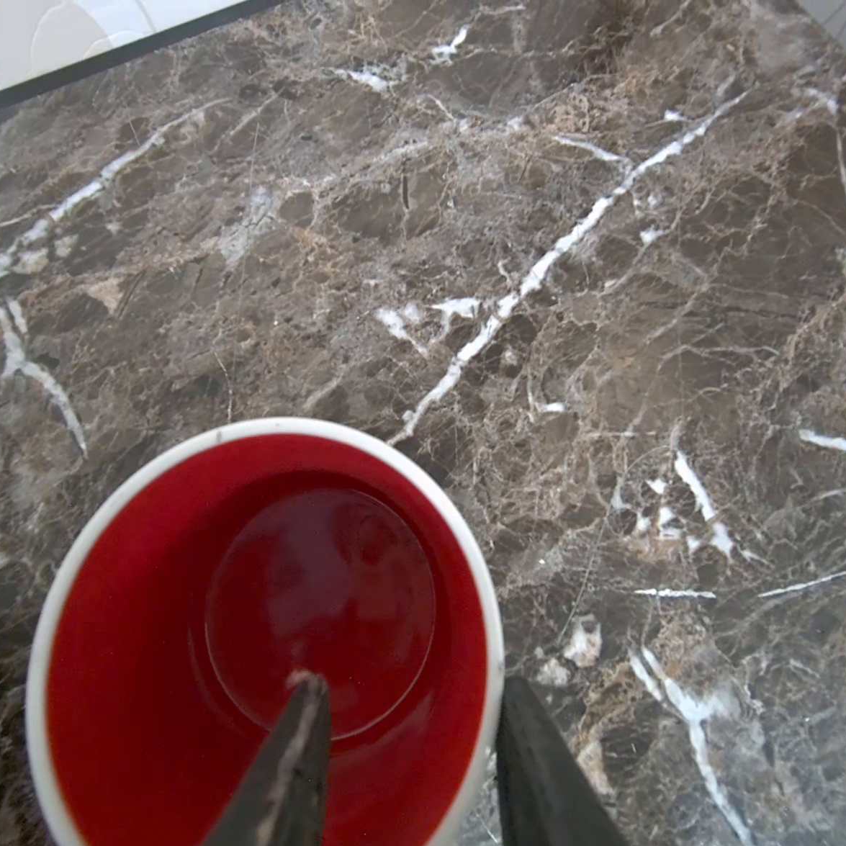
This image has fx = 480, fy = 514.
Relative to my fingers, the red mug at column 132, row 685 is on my left.
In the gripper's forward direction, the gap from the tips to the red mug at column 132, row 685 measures 0.9 centimetres.
